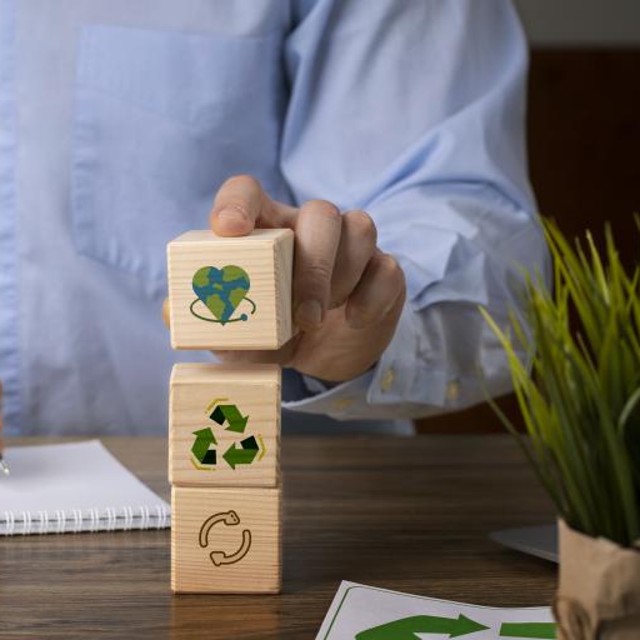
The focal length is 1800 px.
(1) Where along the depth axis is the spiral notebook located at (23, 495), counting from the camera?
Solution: 90.1 centimeters from the camera.
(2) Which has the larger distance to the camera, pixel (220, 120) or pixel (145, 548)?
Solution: I'd go with pixel (220, 120).
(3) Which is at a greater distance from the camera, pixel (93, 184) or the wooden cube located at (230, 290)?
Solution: Pixel (93, 184), I'd say.
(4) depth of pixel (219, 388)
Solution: It's 76.5 centimeters away.
